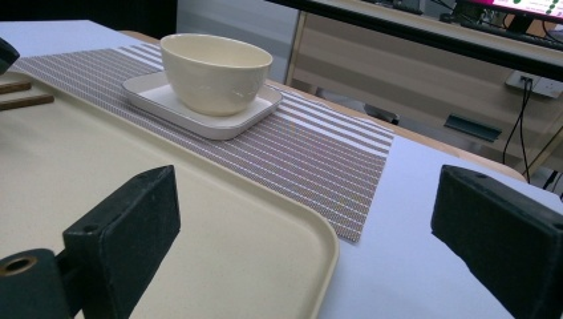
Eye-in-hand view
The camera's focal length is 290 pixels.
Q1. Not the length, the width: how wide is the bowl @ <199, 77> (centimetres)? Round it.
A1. 10 cm

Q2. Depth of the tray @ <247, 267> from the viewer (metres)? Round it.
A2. 0.17 m

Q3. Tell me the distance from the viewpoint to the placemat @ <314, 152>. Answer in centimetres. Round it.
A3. 31 cm

